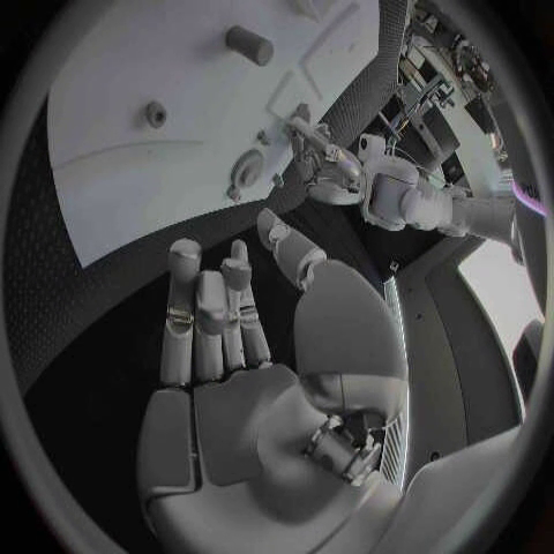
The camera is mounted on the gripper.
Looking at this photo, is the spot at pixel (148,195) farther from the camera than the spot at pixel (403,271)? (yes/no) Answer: No
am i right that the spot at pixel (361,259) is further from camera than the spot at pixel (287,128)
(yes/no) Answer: Yes
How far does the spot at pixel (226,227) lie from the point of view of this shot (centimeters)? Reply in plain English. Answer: Roughly 35.7 cm.
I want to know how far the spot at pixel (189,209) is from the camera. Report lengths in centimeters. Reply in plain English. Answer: It's roughly 19.9 cm from the lens.
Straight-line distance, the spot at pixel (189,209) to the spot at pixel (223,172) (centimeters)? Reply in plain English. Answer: About 6.4 cm apart.
